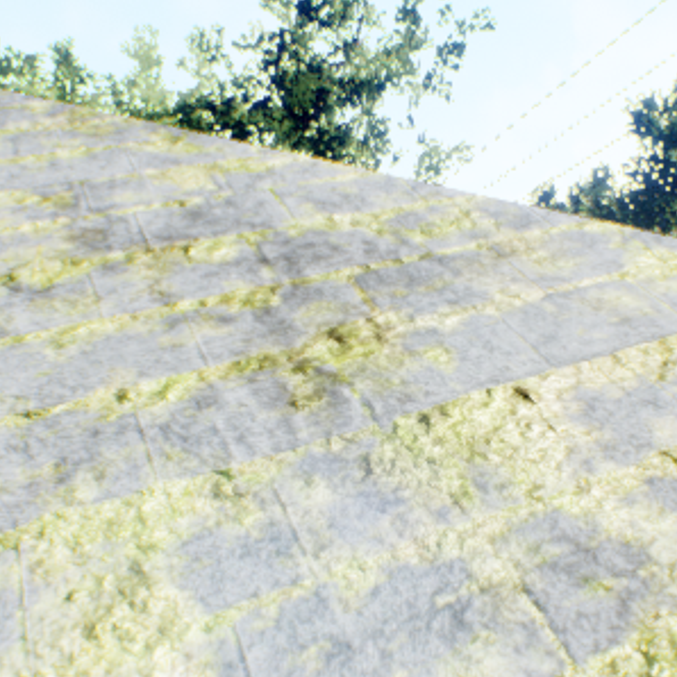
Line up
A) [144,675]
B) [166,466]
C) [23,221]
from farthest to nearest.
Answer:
[23,221]
[166,466]
[144,675]

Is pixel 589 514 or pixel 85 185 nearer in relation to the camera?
pixel 589 514

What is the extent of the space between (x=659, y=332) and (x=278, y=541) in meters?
1.22

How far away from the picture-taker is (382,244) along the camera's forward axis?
2434mm

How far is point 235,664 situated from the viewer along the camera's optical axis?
1.19 metres

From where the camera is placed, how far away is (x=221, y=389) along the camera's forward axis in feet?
5.94

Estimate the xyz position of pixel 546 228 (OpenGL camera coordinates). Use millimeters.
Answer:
(734, 379, -2509)

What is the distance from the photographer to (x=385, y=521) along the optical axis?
143 centimetres

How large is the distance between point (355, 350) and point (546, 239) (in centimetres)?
91

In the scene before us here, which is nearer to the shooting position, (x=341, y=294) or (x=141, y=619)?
(x=141, y=619)

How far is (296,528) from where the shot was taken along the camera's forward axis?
1.43 m

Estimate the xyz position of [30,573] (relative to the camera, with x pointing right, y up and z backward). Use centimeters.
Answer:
(-56, -44, -137)

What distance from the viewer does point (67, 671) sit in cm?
120

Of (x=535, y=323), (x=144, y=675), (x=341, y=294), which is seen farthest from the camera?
(x=341, y=294)

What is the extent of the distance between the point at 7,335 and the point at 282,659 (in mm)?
1271

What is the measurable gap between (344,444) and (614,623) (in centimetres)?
69

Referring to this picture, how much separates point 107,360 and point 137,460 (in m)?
0.41

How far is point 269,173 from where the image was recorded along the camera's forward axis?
2954mm

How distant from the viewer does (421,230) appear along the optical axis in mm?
2514

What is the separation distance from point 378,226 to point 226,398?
1020 mm

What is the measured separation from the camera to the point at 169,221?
8.56 ft

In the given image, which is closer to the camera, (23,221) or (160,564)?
(160,564)

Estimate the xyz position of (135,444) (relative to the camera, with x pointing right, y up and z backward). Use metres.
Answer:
(-0.44, -0.24, -1.66)
